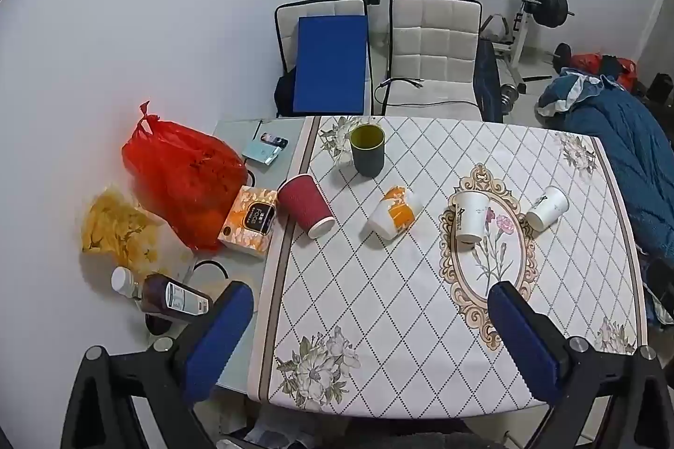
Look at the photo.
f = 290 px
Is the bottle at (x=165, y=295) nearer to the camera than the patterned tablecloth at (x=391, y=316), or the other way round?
The bottle is nearer.

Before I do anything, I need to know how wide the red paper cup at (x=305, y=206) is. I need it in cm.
Something like 7.6 cm.

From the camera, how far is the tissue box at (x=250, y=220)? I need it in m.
Somewhere near 0.540 m.

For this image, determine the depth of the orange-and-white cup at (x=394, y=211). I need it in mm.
It's about 519 mm away.

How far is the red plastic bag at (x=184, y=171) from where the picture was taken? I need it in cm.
It's about 47.8 cm away.

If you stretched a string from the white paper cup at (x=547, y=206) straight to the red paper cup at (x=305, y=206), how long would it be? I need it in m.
~0.487 m

